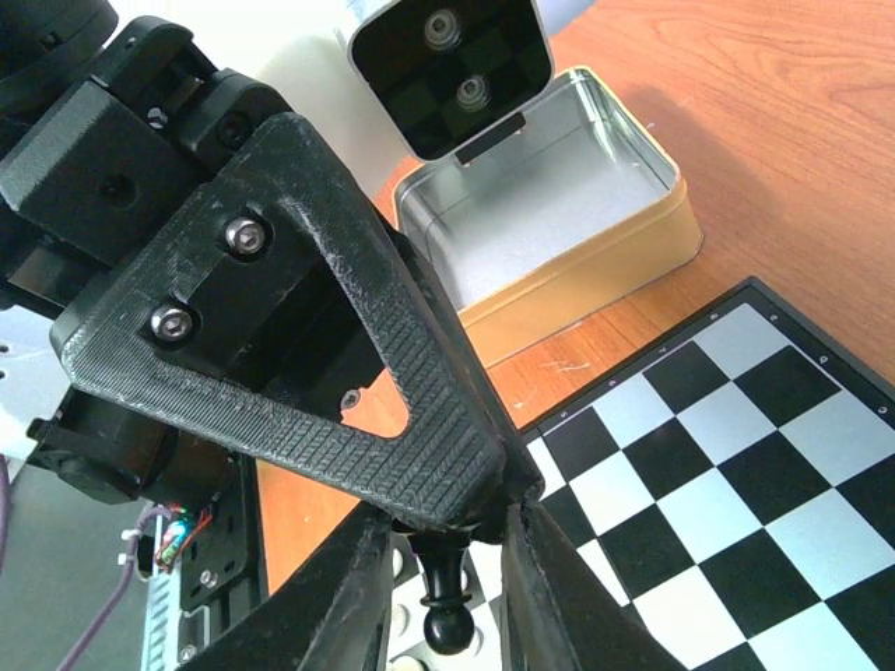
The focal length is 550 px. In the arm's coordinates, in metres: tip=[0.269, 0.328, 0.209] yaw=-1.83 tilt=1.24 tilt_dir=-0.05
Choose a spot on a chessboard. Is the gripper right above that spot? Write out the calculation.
Chessboard: pixel (719, 474)
Spot straight below the gripper: (455, 519)
Gap right in the image ≈ 0.032 m
Gap up in the image ≈ 0.074 m
Image right, in the arm's axes = (cos(yaw), sin(yaw)) = (cos(-1.83), sin(-1.83)) = (-0.256, -0.967)
Image up, in the arm's axes = (-sin(yaw), cos(yaw)) = (0.967, -0.256)
Move = gap right * image right + gap up * image up = 0.032 * (-0.256, -0.967) + 0.074 * (0.967, -0.256) = (0.063, -0.050) m
Target = tip + move = (0.269, 0.328) + (0.063, -0.050) = (0.332, 0.278) m
Distance to move = sqrt(0.063^2 + (-0.050)^2) = 0.080 m
Lined up (within 0.02 m)? 0.080 >= 0.02, so no
